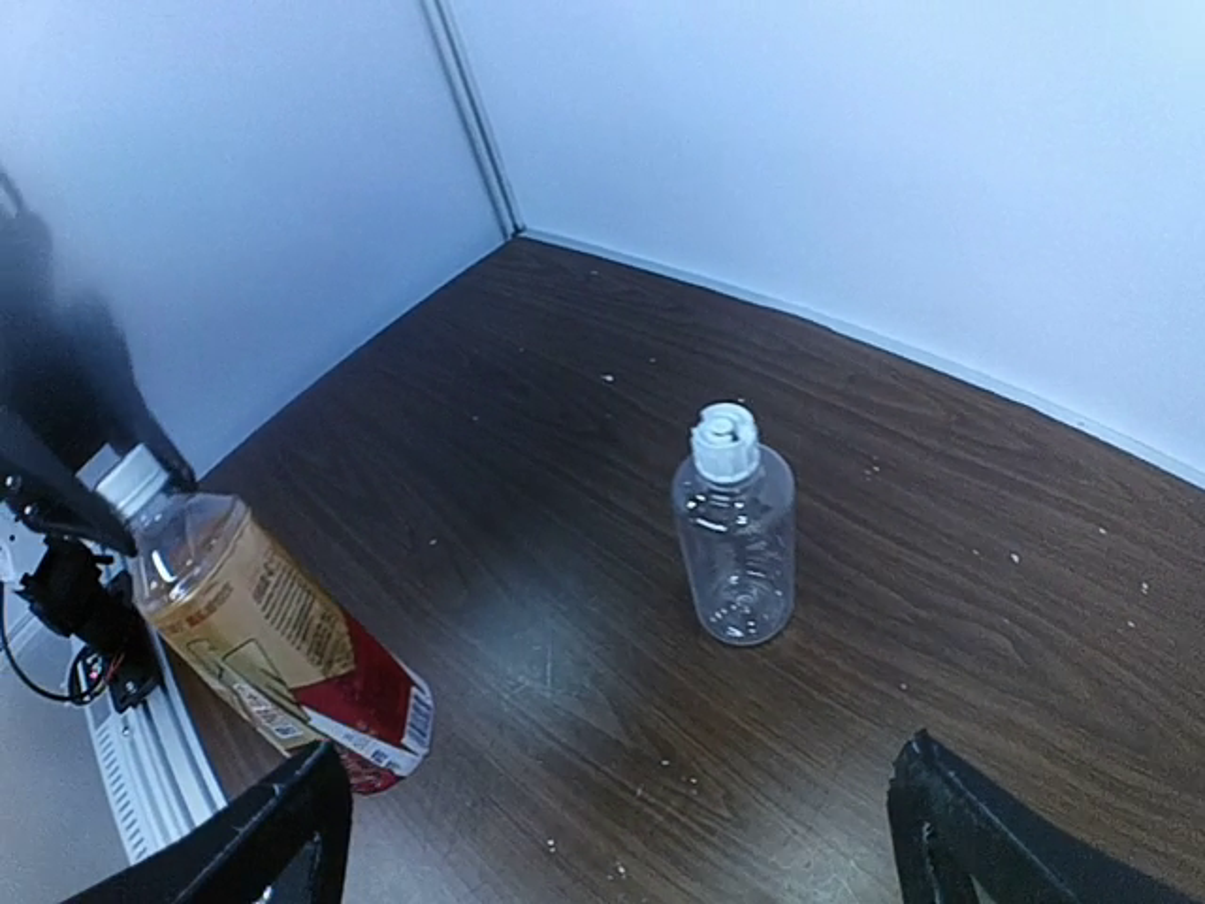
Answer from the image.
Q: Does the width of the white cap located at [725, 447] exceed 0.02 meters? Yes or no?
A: Yes.
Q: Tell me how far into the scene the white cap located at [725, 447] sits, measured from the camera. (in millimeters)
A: 301 millimeters.
